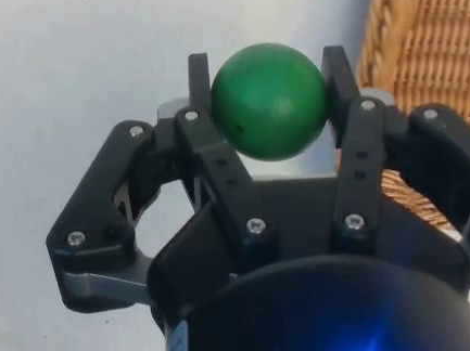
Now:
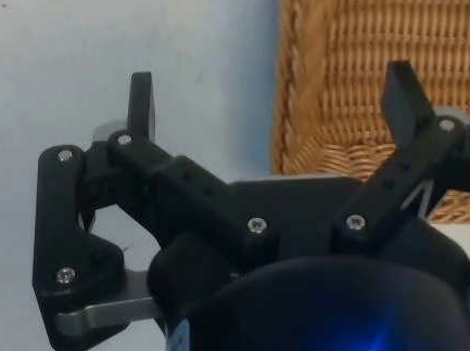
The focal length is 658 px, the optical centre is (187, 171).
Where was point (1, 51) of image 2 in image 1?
[77, 36]
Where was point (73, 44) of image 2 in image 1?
[148, 35]
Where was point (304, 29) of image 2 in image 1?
[390, 37]
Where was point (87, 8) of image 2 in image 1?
[168, 0]
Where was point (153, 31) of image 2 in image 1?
[229, 28]
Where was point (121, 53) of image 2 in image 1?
[194, 47]
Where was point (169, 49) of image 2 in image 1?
[243, 46]
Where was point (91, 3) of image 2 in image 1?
out of view
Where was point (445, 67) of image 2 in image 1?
out of view
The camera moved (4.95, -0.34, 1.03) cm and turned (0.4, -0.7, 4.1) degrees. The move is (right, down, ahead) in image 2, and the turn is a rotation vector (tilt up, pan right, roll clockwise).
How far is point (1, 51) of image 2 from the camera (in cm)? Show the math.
Same point in image 1: (77, 36)
Lens distortion: small
Without the rotation = (77, 36) rotated by (-0.4, 0.7, -4.1) degrees = (76, 49)
Shift in x = 76 − 1 = 75 px
Pixels from centre = 76 − 187 = -111 px
Depth = (focal length × move right − pixels from centre × move ahead) ÷ shift = (658 × 4.95 − (-111) × 1.03) ÷ 75 = (3257.1 − (-114.33)) ÷ 75 = 3371.43 ÷ 75 = 45.0 cm
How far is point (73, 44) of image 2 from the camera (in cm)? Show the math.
Same point in image 1: (148, 35)
Lens distortion: small
Without the rotation = (148, 35) rotated by (-0.4, 0.7, -4.1) degrees = (147, 43)
Shift in x = 147 − 73 = 74 px
Pixels from centre = 147 − 187 = -40 px
Depth = (focal length × move right − pixels from centre × move ahead) ÷ shift = (658 × 4.95 − (-40) × 1.03) ÷ 74 = (3257.1 − (-41.2)) ÷ 74 = 3298.3 ÷ 74 = 44.6 cm
